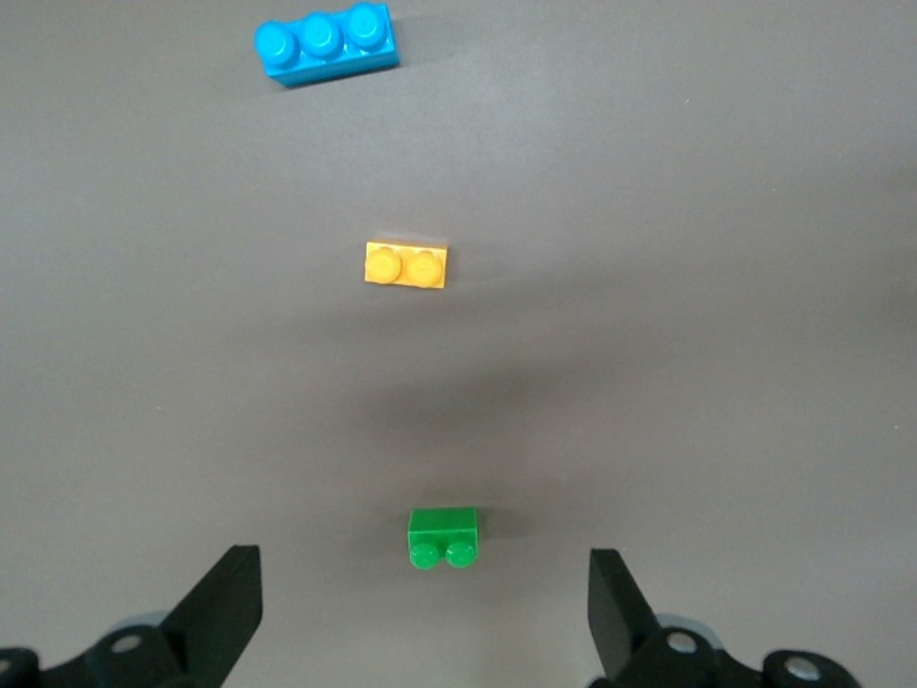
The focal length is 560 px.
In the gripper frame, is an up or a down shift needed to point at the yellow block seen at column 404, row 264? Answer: up
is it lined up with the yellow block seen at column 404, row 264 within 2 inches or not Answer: no
